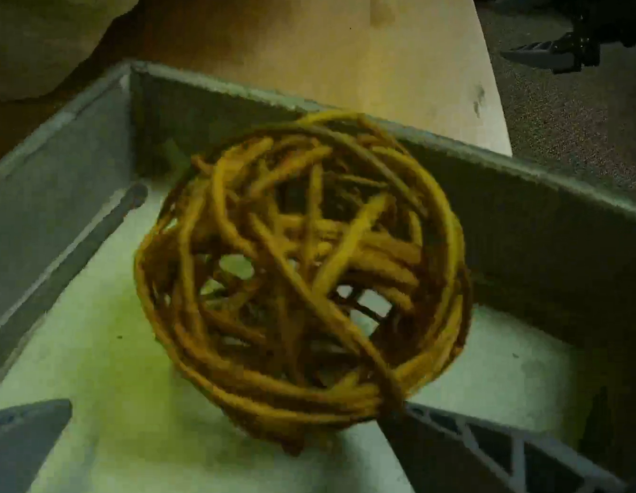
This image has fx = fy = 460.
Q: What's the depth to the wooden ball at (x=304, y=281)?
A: I'd estimate 86 millimeters.
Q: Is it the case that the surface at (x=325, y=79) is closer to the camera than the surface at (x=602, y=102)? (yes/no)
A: yes
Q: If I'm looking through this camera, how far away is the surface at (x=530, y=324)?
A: Depth: 158 millimeters.
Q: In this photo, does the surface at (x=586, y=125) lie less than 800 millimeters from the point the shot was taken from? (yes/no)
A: no
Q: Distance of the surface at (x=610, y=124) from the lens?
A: It's about 1585 millimeters away.
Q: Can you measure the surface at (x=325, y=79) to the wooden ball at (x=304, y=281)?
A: Roughly 189 millimeters in a straight line.
